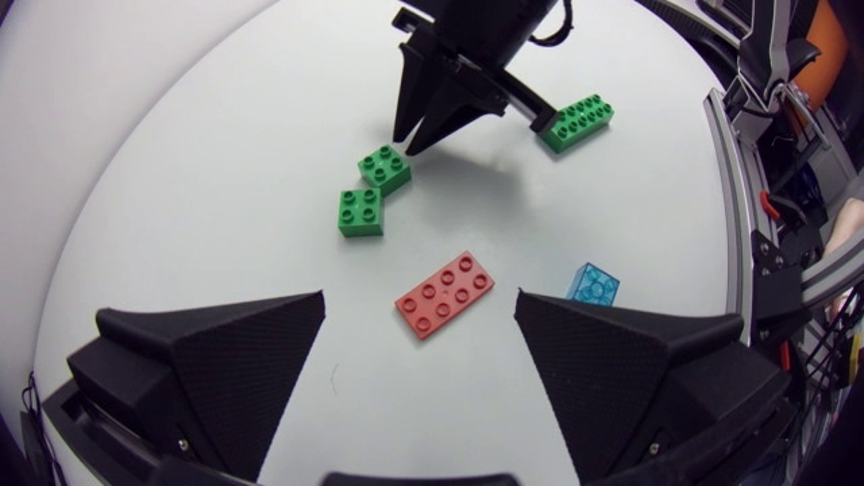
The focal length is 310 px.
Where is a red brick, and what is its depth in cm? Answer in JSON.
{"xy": [443, 293], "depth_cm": 20.0}
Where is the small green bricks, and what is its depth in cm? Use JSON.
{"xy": [371, 196], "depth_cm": 22.4}
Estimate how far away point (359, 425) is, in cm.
17.0
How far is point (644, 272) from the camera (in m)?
0.203
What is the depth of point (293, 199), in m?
0.254
